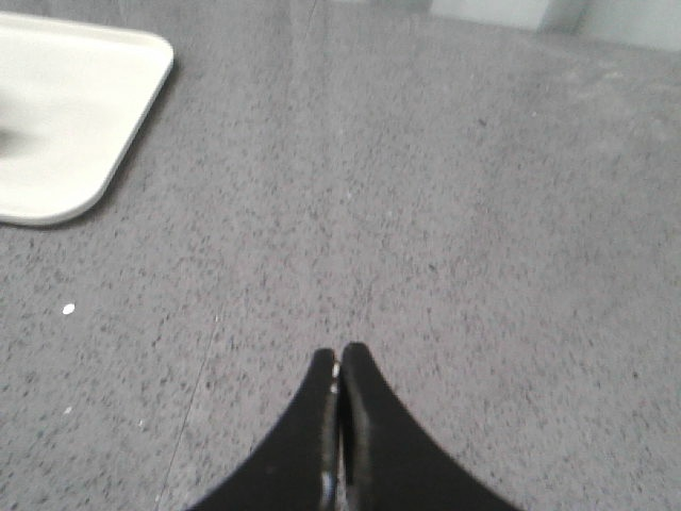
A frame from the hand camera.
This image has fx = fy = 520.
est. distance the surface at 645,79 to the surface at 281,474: 59.4 centimetres.
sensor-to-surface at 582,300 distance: 32.7 centimetres.
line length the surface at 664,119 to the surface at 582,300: 26.1 centimetres.
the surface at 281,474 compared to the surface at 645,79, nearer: The surface at 281,474.
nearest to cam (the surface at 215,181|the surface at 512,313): The surface at 512,313.
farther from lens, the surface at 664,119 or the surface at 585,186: The surface at 664,119.
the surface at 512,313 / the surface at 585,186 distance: 15.0 centimetres.
